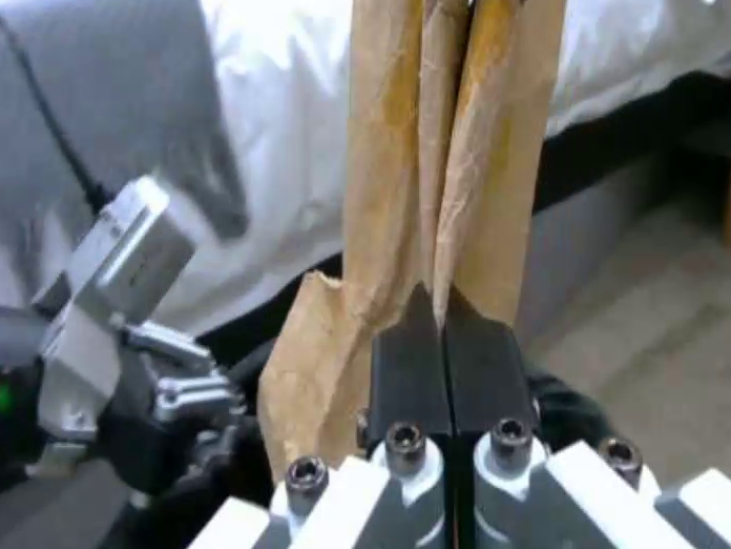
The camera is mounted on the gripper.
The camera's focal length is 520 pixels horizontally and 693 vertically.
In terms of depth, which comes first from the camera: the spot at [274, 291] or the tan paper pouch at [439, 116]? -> the tan paper pouch at [439, 116]
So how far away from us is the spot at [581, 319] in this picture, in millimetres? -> 986 millimetres
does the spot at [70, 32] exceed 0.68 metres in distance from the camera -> nope
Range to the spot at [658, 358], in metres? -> 0.867 metres
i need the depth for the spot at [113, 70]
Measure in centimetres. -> 50.8 centimetres
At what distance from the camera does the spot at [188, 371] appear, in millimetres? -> 277 millimetres
